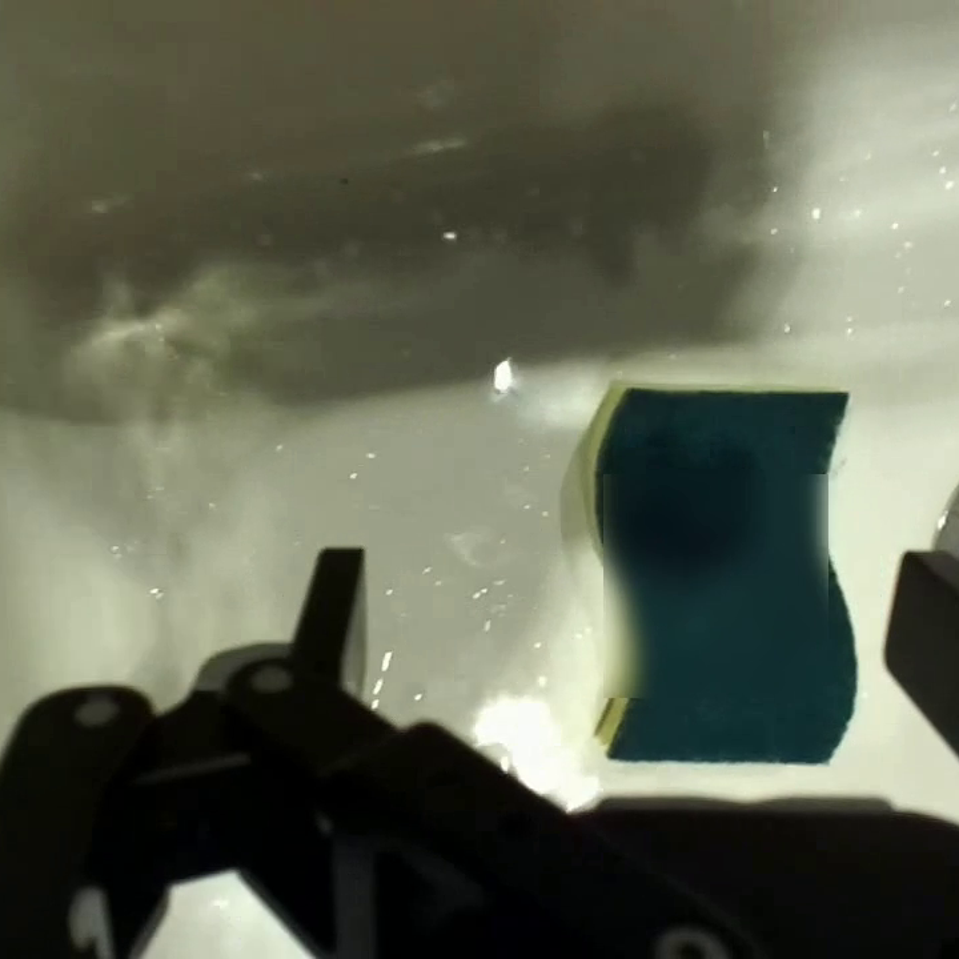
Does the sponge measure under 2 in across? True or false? False
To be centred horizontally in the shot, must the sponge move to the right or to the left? Left
